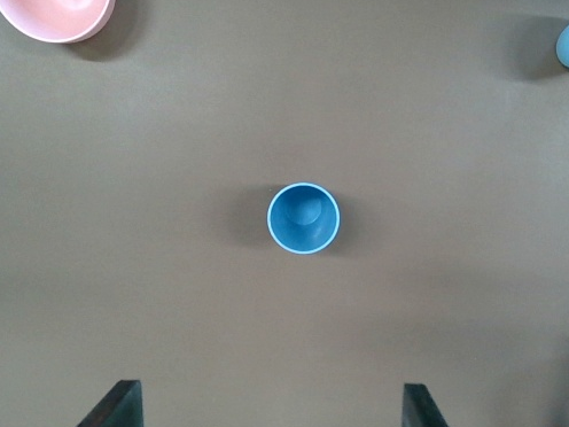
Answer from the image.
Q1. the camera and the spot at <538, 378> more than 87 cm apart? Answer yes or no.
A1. No.

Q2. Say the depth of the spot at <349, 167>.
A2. Approximately 57.9 cm.

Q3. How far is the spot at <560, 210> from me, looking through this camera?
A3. Approximately 57.7 cm.

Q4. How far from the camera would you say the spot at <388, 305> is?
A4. Approximately 60.5 cm.

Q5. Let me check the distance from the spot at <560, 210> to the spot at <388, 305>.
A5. Approximately 26.4 cm.

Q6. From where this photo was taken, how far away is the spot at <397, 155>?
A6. Approximately 57.5 cm.

